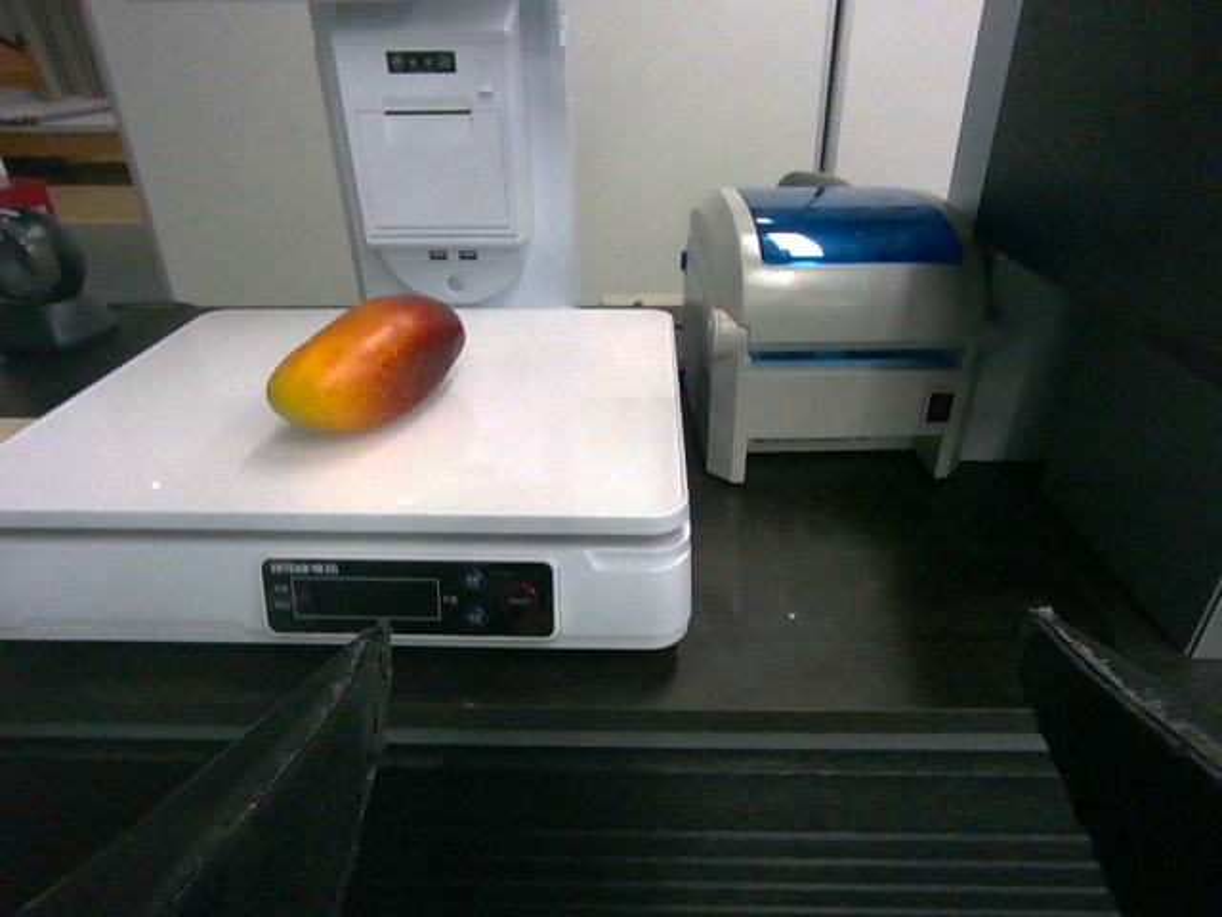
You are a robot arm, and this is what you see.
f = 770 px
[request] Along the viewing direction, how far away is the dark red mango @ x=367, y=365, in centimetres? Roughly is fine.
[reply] The camera is 38 centimetres from the dark red mango @ x=367, y=365.
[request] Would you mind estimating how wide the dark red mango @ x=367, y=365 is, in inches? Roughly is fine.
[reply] Roughly 2 inches.
